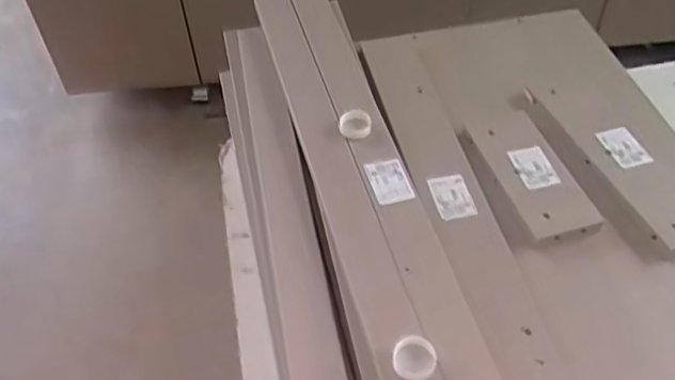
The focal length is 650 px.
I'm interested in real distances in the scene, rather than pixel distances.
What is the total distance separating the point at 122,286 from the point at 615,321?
1117 millimetres

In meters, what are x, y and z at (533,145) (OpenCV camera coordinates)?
(0.228, -0.052, 0.760)

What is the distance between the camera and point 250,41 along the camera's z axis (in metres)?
0.931

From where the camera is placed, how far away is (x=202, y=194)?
1.663m

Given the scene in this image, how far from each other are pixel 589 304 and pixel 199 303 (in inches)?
35.73

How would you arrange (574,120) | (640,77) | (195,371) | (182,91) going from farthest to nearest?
(182,91) > (195,371) > (640,77) > (574,120)

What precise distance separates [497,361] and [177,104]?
1.365 m

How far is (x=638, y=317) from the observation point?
62.3cm

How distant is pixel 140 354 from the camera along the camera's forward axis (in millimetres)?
1332

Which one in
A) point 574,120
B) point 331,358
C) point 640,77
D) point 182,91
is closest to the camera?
point 331,358

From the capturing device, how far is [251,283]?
69.4cm

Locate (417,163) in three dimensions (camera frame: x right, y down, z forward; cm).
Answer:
(8.9, -2.9, 73.3)

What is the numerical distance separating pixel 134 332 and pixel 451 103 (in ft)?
2.881

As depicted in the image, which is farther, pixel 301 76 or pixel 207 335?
pixel 207 335

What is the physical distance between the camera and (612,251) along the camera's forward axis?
0.675 metres

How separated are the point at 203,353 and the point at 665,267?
92.5cm

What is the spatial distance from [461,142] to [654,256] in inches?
9.59

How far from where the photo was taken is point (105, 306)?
140.2 centimetres

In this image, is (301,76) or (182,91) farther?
(182,91)

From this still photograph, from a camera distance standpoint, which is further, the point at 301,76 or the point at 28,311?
the point at 28,311

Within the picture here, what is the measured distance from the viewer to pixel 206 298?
53.47 inches

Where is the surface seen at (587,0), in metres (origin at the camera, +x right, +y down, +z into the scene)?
(0.673, -0.509, 1.757)

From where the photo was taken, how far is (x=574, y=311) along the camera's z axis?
629 millimetres
